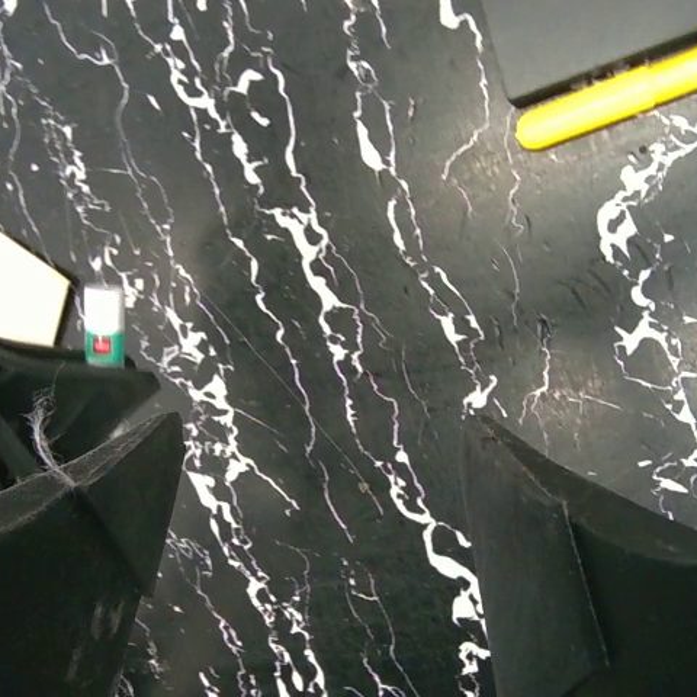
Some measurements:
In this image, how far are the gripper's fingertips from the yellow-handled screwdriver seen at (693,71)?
The Euclidean distance from the gripper fingertips to the yellow-handled screwdriver seen at (693,71) is 22.0 cm.
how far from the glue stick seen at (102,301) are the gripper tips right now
The gap between the jaw tips and the glue stick seen at (102,301) is about 21.5 cm.
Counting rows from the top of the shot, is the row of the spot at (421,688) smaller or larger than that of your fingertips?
The row number is larger for the spot at (421,688).
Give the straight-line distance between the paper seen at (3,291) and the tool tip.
From the end effector fingertips to the paper seen at (3,291) it is 37.4 cm.
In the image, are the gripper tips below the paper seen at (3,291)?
Yes.
